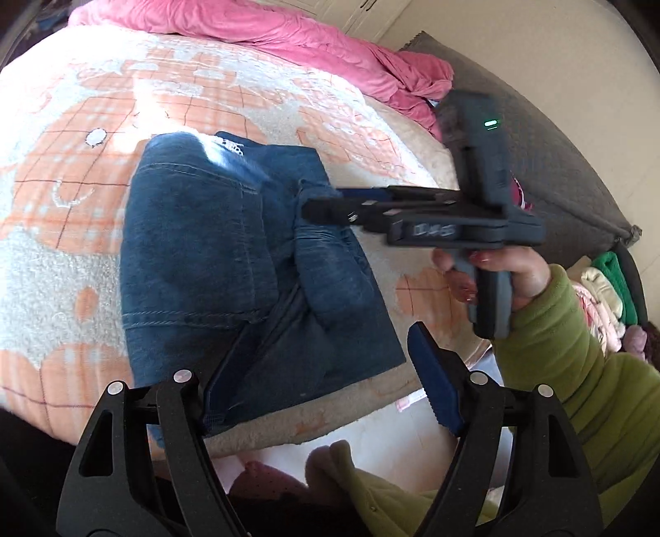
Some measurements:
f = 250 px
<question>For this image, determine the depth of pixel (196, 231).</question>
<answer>approx. 0.120 m</answer>
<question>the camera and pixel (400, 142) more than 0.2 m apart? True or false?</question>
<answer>true</answer>
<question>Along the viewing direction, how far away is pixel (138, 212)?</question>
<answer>approx. 0.110 m</answer>
